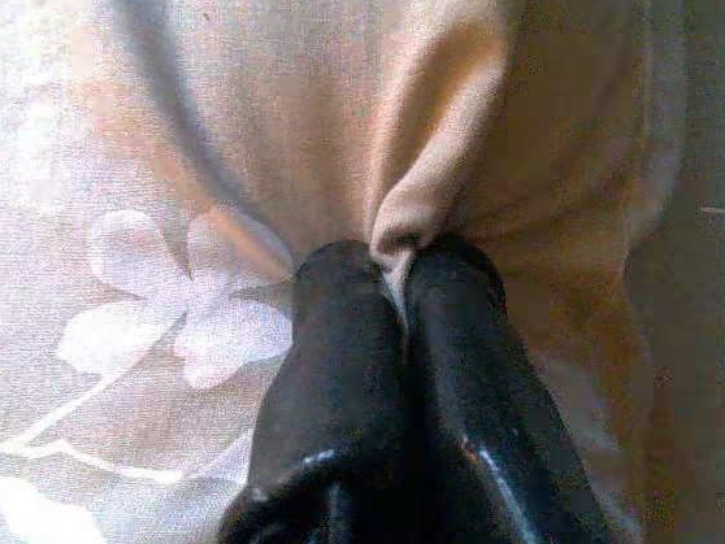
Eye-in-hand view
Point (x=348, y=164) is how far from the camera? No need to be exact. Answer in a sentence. It's 8 centimeters away.
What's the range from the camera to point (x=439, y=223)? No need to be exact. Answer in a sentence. It's about 8 centimeters away.
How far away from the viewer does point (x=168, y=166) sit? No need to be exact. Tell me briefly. Somewhere near 9 centimeters.
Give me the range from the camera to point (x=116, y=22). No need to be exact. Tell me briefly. About 8 centimeters.
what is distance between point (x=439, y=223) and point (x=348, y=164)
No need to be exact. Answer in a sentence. It's about 2 centimeters.
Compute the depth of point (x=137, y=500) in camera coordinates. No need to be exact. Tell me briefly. 9 centimeters.
